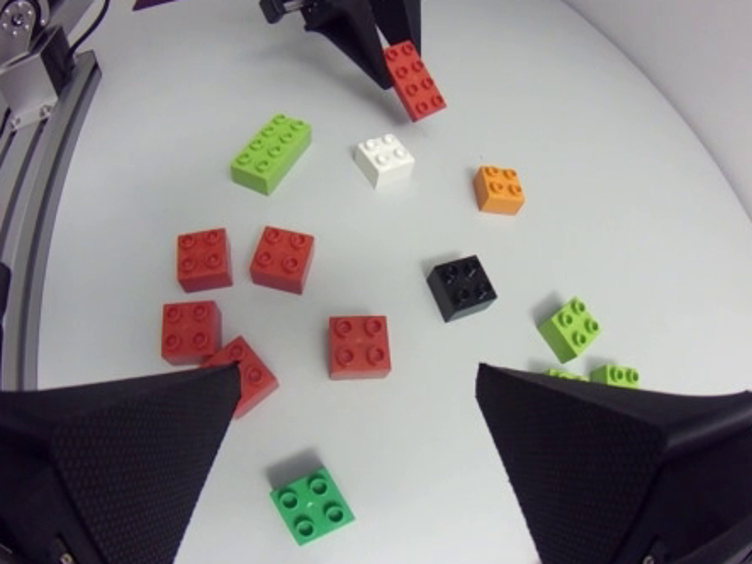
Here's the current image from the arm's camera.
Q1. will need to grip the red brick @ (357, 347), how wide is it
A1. 31 mm

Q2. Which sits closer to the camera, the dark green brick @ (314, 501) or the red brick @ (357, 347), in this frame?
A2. The dark green brick

